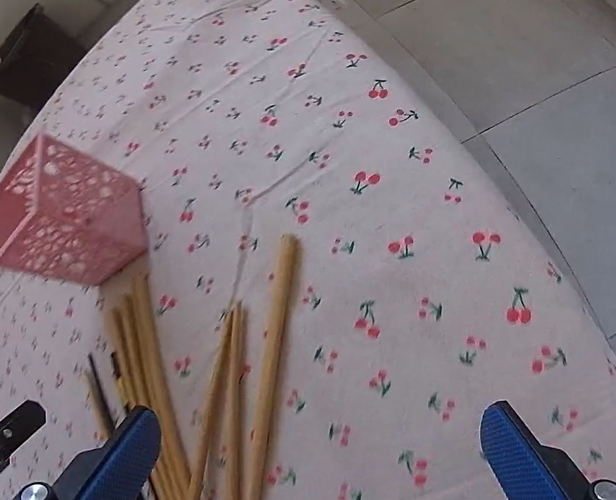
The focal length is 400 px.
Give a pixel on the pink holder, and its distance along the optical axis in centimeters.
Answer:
[69, 213], 22.0 centimeters

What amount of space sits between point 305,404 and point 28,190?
0.842ft

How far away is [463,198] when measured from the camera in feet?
0.638

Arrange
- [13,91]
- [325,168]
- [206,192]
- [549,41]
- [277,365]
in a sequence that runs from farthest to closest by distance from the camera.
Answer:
[13,91] > [549,41] > [206,192] > [325,168] > [277,365]

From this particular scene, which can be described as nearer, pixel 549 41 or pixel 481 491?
pixel 481 491

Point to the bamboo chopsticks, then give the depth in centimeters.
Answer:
(224, 421), 21.5 centimeters

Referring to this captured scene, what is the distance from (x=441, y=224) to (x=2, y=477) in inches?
20.83

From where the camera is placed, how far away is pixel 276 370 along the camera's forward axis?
0.690ft

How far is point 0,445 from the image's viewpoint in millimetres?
142

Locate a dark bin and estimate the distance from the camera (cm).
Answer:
[30, 58], 69.7 cm

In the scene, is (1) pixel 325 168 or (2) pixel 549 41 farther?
(2) pixel 549 41

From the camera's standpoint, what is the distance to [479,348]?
171mm

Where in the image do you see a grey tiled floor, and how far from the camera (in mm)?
[588,130], 410 mm

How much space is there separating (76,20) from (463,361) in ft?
4.210

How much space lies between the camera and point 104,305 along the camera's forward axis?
28.7 centimetres

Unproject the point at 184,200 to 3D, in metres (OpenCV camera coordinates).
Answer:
(-0.088, -0.037, 0.276)

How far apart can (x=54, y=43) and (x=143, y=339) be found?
90.8 cm

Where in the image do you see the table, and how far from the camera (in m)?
[459, 259], 0.187 m

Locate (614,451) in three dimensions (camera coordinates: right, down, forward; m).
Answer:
(0.143, 0.088, 0.128)

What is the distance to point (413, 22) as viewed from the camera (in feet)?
1.846

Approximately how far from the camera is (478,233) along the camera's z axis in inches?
7.32

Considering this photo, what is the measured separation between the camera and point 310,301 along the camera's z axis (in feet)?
0.704
